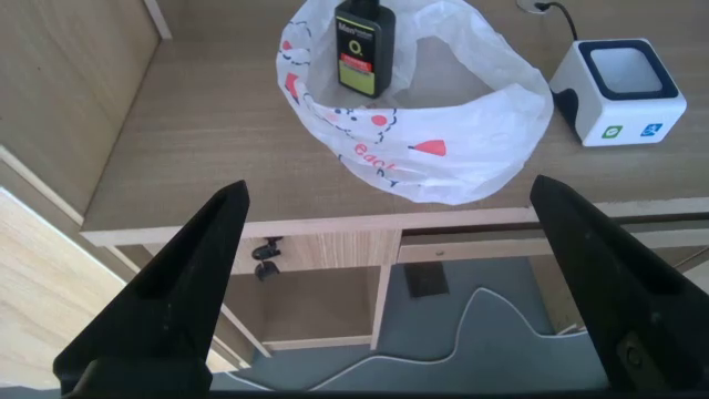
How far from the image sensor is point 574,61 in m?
0.42

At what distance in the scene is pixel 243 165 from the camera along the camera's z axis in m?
0.40

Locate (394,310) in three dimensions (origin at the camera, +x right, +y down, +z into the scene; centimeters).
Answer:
(10.6, 27.4, 104.5)

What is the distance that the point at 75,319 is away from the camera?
51.8 cm

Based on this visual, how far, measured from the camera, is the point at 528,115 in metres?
0.31

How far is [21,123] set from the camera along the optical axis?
11.46 inches

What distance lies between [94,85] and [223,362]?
0.63 meters

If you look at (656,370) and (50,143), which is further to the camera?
(50,143)

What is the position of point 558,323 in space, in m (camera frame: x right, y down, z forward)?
(0.537, 0.289, 0.986)

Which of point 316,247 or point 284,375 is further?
point 284,375

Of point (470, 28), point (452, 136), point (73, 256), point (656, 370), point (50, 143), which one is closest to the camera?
point (656, 370)

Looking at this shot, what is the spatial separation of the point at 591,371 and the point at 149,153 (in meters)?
1.12

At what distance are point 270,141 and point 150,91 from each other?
0.616ft

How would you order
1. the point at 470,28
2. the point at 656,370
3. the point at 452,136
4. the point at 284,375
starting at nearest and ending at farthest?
the point at 656,370 < the point at 452,136 < the point at 470,28 < the point at 284,375

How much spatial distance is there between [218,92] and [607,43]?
18.47 inches

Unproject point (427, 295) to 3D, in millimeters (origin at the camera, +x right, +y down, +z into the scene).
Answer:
(201, 235, 1067)

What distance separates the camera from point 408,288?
108.1cm

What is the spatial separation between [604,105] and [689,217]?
0.19m

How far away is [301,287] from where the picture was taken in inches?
36.63

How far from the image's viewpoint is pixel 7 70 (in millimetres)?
281

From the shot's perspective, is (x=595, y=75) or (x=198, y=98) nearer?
(x=595, y=75)

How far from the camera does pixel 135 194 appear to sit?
14.70 inches

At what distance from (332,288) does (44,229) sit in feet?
2.17
